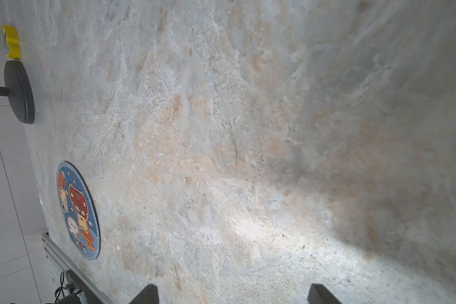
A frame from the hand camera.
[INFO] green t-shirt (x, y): not found
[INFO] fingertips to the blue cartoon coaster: 0.404 meters
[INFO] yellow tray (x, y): not in view
